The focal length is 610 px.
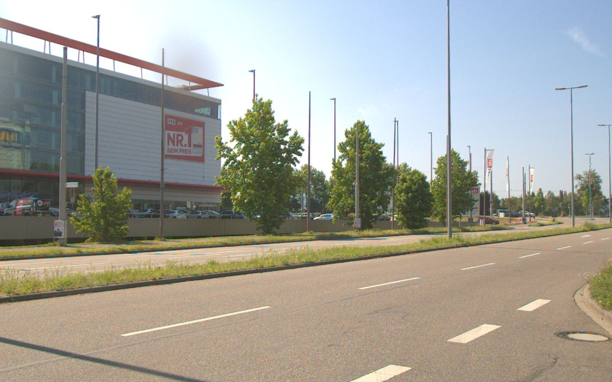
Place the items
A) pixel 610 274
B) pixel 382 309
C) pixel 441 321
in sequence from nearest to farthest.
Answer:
pixel 441 321 < pixel 382 309 < pixel 610 274

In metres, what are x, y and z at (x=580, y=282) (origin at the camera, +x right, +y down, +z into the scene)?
(6.41, 2.05, 14.44)

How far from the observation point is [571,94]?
54.7 m

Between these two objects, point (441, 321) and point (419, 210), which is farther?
point (419, 210)

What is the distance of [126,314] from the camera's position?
9335 millimetres

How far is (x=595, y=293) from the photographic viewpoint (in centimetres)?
1110

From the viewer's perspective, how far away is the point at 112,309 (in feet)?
31.7

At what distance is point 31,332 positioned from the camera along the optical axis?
7.93 metres

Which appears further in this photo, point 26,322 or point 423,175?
point 423,175

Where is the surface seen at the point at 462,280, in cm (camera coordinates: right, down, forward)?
(369, 201, 1452)

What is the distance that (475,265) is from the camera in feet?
62.0

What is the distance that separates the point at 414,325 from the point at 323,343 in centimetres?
180

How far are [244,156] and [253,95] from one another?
1031cm

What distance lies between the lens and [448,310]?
10004mm

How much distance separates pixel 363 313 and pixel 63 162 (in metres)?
25.6

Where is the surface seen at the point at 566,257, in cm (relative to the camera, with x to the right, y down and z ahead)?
(968, 234, 2294)

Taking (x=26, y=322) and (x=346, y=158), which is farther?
(x=346, y=158)

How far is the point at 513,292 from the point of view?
12288 mm

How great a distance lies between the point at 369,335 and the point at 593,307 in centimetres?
483

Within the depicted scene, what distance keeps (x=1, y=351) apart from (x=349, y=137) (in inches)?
2134

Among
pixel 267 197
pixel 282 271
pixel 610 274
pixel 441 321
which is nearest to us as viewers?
pixel 441 321

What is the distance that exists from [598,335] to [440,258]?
13.2 metres

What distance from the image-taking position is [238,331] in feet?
26.3
